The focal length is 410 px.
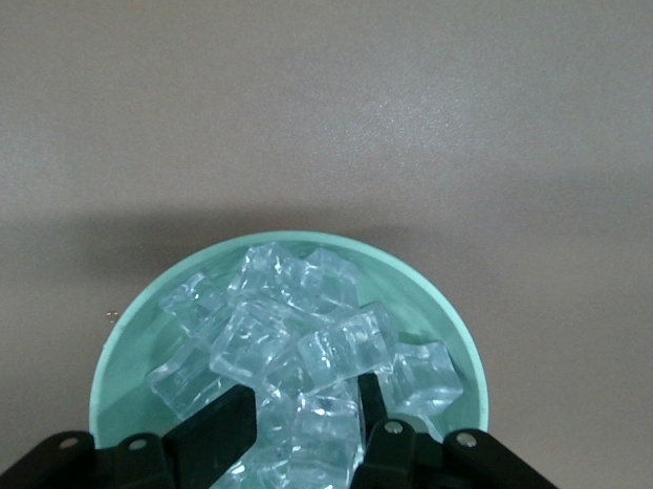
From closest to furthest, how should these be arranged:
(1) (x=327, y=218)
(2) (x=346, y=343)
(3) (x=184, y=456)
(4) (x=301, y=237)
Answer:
1. (3) (x=184, y=456)
2. (4) (x=301, y=237)
3. (2) (x=346, y=343)
4. (1) (x=327, y=218)

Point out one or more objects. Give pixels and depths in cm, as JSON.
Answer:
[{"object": "ice", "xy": [296, 328], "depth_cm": 15.7}, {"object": "bowl", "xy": [127, 354], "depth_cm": 14.0}]

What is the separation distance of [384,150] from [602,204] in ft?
0.340

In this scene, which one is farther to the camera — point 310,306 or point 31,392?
point 31,392

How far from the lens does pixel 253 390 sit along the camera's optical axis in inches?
5.85

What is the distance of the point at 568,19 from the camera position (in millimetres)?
170

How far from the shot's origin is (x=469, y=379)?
0.456ft

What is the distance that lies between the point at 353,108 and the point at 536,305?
0.123 m

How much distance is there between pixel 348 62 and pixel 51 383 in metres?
0.195

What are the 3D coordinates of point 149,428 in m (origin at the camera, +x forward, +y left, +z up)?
(0.155, 0.068, -0.071)

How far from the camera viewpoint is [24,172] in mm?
171

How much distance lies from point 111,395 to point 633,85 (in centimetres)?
24.3

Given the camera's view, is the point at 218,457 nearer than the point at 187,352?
Yes

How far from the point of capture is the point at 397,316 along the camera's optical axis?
15.9cm

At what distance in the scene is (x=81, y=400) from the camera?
186 mm

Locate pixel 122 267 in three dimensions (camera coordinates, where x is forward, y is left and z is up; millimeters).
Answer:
(178, 90, -10)

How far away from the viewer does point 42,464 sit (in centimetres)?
9.7

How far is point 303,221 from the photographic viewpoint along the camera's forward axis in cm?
17.9
